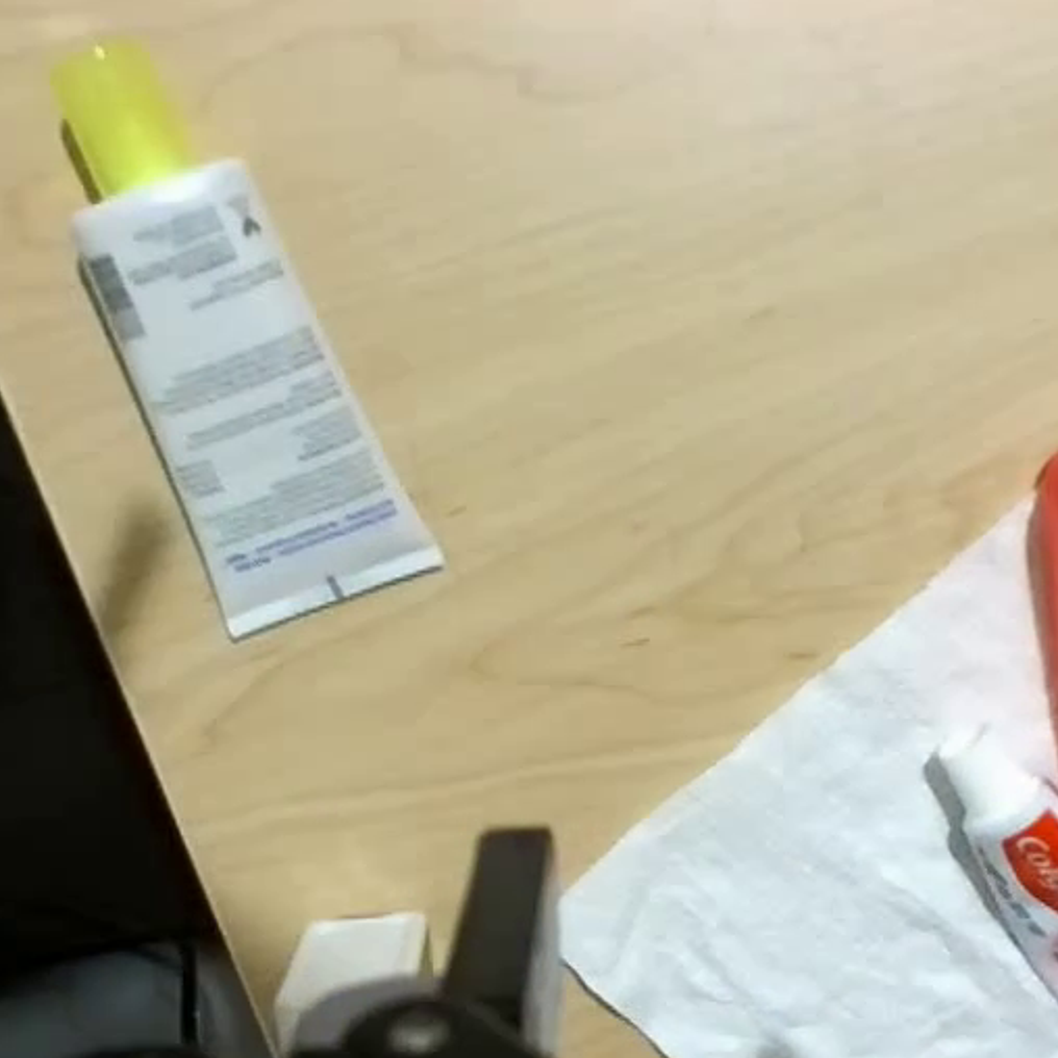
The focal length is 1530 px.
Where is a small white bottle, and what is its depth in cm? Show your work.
Location: (309, 530)
Endpoints: (123, 364), (300, 292)
Apparent span = sqrt((300 - 123)^2 + (364 - 292)^2) = 191 px
Real span ≈ 4.2 cm
Distance from the camera = focal length * real span / apparent span = 1530 * 4.2 / 191 = 33.6 cm
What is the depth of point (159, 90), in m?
0.330
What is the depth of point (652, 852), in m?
0.391
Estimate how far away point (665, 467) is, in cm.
36.9
